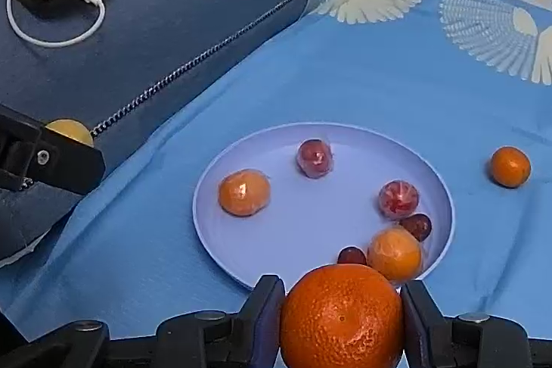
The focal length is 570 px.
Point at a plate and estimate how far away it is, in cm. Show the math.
Position in the image: (273, 233)
Edge pixels: (192, 209), (450, 196)
Size in the image = sqrt((450 - 192)^2 + (209 - 196)^2) = 258 px
True size: about 20.3 cm
Depth = focal length * true size / size in the image = 570 * 20.3 / 258 = 44.8 cm
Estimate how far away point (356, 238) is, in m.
0.433
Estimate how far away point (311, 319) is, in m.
0.128
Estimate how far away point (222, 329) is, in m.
0.101
